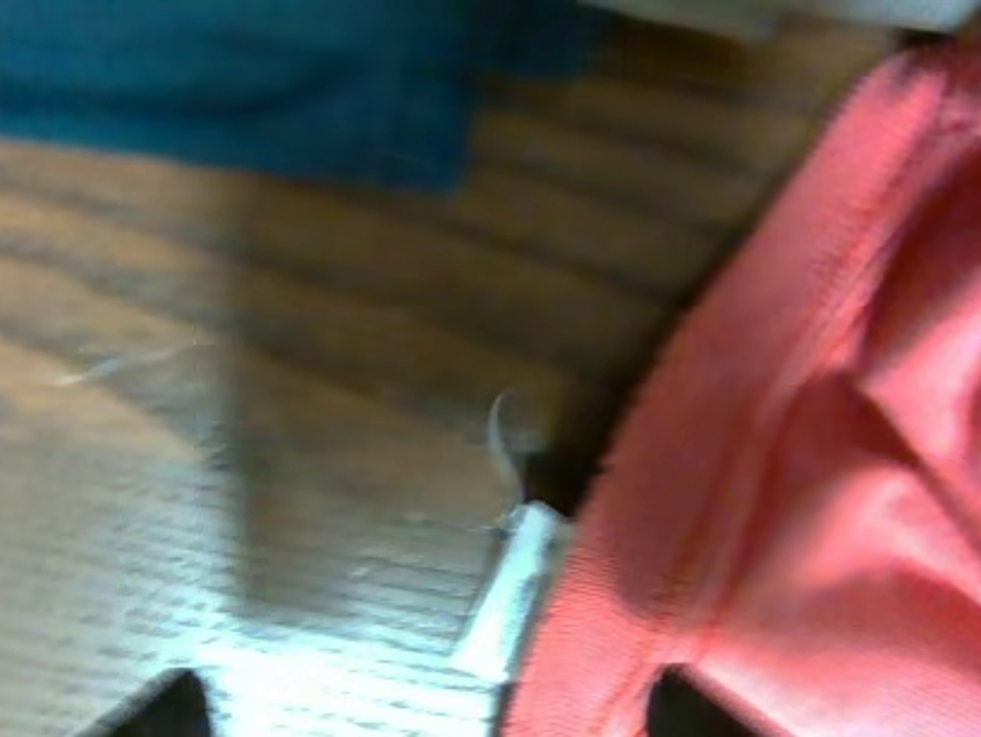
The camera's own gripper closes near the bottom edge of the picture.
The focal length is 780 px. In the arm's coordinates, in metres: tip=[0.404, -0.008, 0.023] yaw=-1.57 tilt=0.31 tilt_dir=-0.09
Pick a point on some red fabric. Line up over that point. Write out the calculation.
Red fabric: pixel (884, 539)
Spot straight below the gripper: (417, 609)
Offset right in the picture ≈ 0.073 m
Offset up in the picture ≈ 0.014 m
Picture right, in the arm's axes = (cos(yaw), sin(yaw)) = (cos(-1.57), sin(-1.57)) = (0.001, -1.000)
Picture up, in the arm's axes = (-sin(yaw), cos(yaw)) = (1.000, 0.001)
Move = offset right × picture right + offset up × picture up = 0.073 × (0.001, -1.000) + 0.014 × (1.000, 0.001) = (0.014, -0.073) m
Target = tip + move = (0.404, -0.008) + (0.014, -0.073) = (0.418, -0.081) m
Length of the move = √(0.014² + (-0.073)²) = 0.074 m
Already lined up (within 0.02 m)? 0.074 ≥ 0.02, so no
